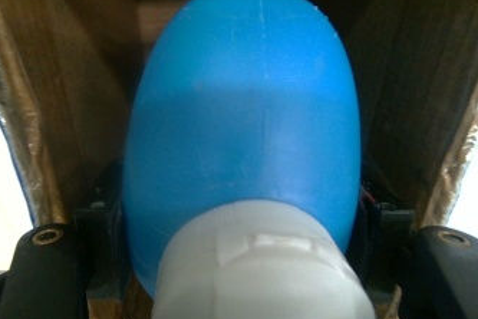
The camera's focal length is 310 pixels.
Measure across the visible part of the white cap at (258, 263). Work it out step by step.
True span ≈ 3.4 cm
Endpoints: (161, 263), (348, 263)
Apparent span = 348 - 161 = 187 px
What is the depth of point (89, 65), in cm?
8.7
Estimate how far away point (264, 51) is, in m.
0.07
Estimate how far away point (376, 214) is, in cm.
6.9
